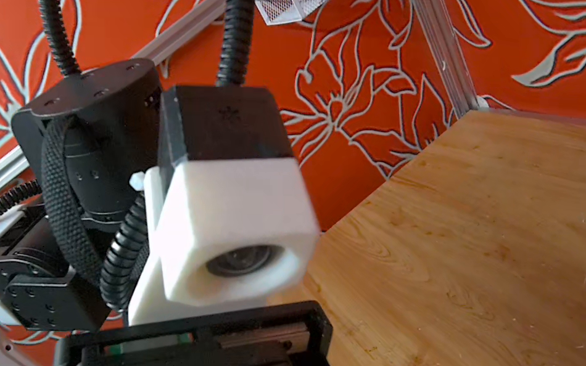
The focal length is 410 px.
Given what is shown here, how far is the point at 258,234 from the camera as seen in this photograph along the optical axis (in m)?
0.096

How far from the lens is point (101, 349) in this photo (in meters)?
0.142

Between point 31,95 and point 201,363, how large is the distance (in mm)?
614

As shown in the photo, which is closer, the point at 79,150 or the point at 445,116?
the point at 79,150

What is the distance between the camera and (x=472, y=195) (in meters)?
0.674

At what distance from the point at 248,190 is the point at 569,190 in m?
0.612

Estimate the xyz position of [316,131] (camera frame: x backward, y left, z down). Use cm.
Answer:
(-80.3, -4.0, -9.0)

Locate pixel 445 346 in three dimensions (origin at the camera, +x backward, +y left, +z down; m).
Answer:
(-0.498, -0.175, 0.179)

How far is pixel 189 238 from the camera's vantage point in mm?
92

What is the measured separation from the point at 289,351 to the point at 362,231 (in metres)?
0.586

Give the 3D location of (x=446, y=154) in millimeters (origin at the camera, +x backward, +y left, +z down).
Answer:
(-791, -274, -47)

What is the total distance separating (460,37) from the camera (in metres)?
0.825

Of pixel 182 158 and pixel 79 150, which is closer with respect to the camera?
pixel 182 158

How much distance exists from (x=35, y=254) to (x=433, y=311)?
0.463 m

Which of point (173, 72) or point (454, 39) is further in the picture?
point (454, 39)

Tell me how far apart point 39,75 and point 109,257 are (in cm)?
57.4

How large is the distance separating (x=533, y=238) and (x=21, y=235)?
567 millimetres

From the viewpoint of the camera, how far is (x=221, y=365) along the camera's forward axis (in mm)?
140

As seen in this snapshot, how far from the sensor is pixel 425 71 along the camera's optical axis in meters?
0.866

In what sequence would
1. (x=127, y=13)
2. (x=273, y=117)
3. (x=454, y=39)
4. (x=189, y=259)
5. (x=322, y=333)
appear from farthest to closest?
1. (x=454, y=39)
2. (x=127, y=13)
3. (x=322, y=333)
4. (x=273, y=117)
5. (x=189, y=259)

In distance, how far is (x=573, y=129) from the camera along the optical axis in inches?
26.60

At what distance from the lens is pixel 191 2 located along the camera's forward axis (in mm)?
656

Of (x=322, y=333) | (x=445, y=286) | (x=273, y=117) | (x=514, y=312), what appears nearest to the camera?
(x=273, y=117)
